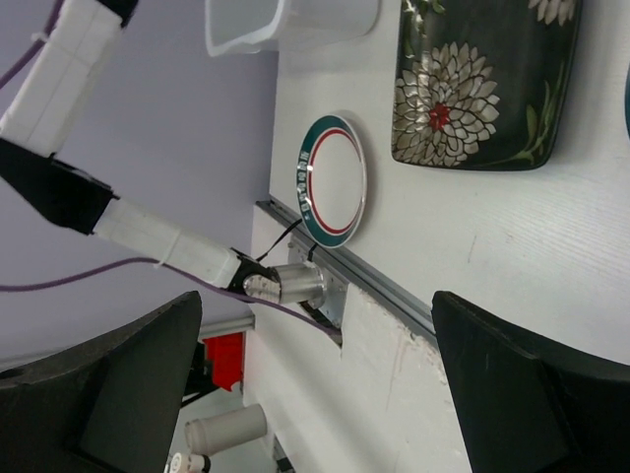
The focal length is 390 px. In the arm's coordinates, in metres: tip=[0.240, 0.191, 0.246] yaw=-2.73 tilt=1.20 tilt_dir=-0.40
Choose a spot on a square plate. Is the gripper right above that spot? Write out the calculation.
Square plate: pixel (472, 84)
Where the gripper would land: (629, 251)
Offset right in the image ≈ -0.128 m
Offset up in the image ≈ 0.147 m
Image right, in the arm's axes = (cos(yaw), sin(yaw)) = (cos(-2.73), sin(-2.73)) = (-0.916, -0.400)
Image up, in the arm's axes = (-sin(yaw), cos(yaw)) = (0.400, -0.916)
Move = offset right * image right + offset up * image up = -0.128 * (-0.916, -0.400) + 0.147 * (0.400, -0.916) = (0.176, -0.083) m
Target = tip + move = (0.240, 0.191) + (0.176, -0.083) = (0.416, 0.108) m
Distance to move = sqrt(0.176^2 + (-0.083)^2) = 0.195 m
Lined up (within 0.02 m)? 0.195 >= 0.02, so no
